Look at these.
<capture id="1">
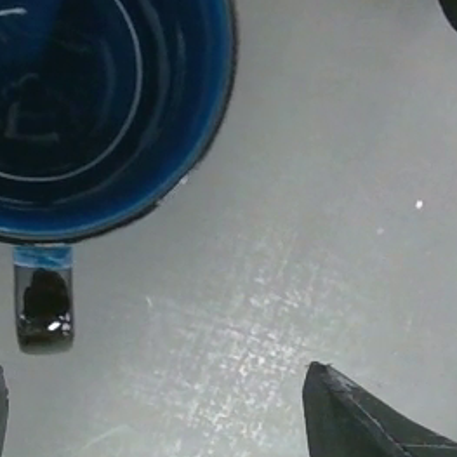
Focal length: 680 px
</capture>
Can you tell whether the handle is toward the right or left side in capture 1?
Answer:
left
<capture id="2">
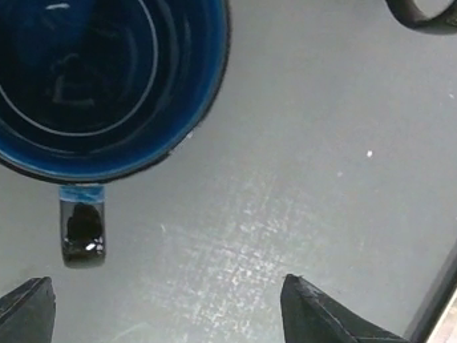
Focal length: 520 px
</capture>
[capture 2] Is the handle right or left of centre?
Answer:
left
